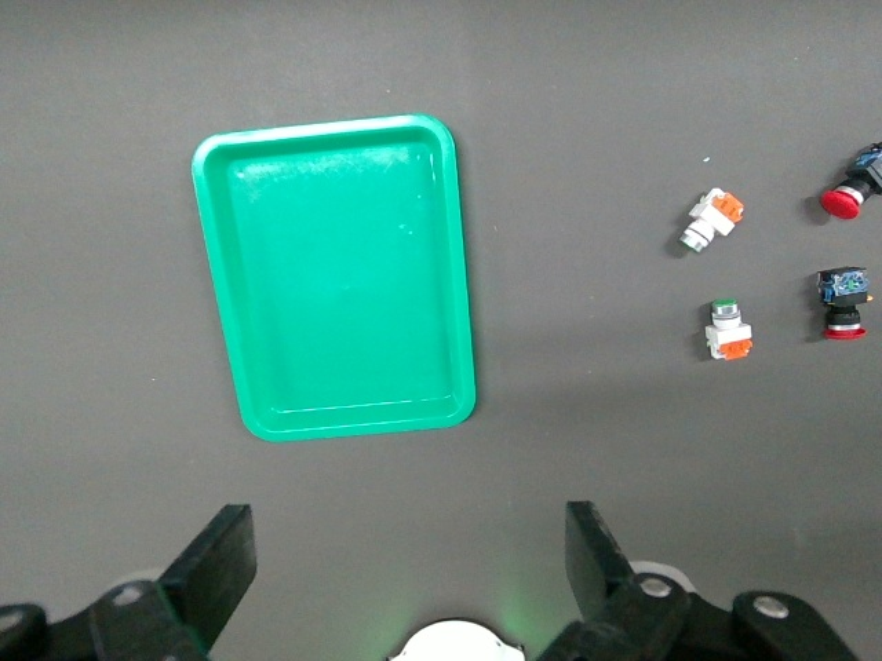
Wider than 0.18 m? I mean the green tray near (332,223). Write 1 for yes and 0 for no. 1
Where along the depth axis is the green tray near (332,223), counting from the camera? about 56.9 cm
